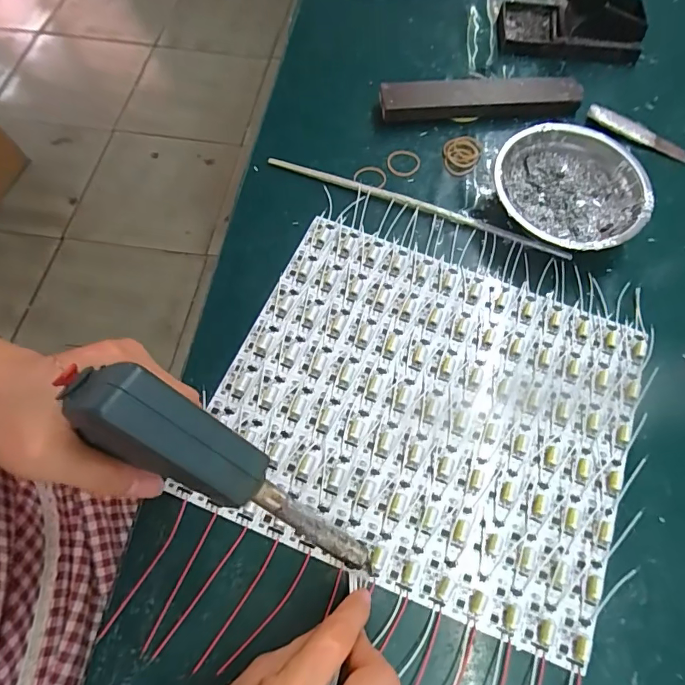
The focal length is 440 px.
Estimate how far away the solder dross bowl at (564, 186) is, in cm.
37.8
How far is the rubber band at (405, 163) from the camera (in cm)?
40.8
